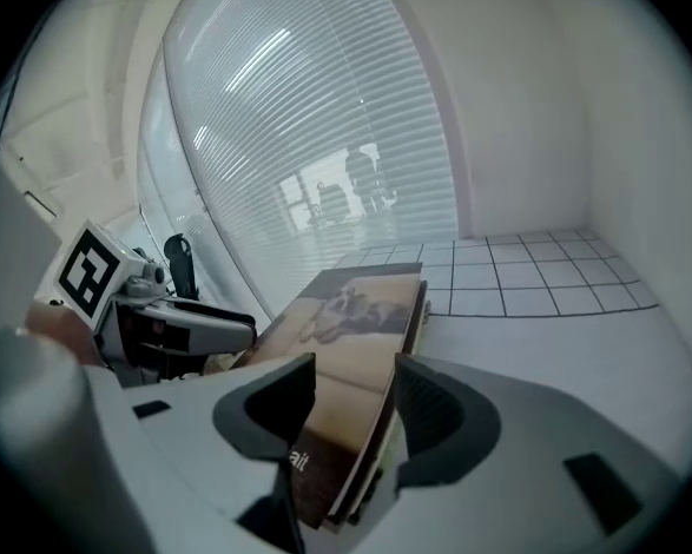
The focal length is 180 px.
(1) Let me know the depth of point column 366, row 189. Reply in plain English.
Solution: Estimated at 401 mm.
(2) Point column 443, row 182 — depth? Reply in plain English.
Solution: Around 310 mm.
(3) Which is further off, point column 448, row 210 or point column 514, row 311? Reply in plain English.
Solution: Point column 448, row 210, I'd say.
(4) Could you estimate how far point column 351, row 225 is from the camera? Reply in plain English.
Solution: Around 476 mm.
